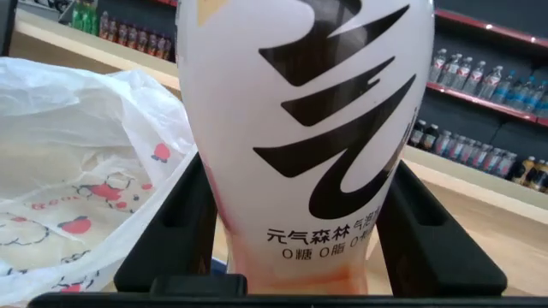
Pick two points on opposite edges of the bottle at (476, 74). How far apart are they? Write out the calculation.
True size: about 20.2 cm
Edge pixels: (468, 92), (483, 62)
Size in pixels = sqrt((483 - 468)^2 + (92 - 62)^2) = 34 px
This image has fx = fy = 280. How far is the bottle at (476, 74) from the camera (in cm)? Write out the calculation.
Depth = focal length * true size / size in pixels = 280 * 20.2 / 34 = 166.4 cm
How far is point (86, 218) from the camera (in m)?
0.352
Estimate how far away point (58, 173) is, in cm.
41.8
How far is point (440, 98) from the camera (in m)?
1.848
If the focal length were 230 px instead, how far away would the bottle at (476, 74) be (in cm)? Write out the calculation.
Depth = focal length * true size / size in pixels = 230 * 20.2 / 34 = 136.6 cm
